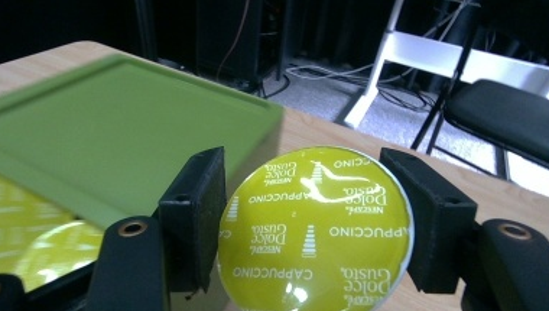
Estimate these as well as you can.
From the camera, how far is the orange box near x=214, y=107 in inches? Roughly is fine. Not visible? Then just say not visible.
not visible
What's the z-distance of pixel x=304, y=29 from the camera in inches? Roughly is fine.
84
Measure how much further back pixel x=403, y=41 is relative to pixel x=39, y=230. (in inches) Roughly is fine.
59
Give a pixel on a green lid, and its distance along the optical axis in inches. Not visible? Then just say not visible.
x=109, y=136, 6 in
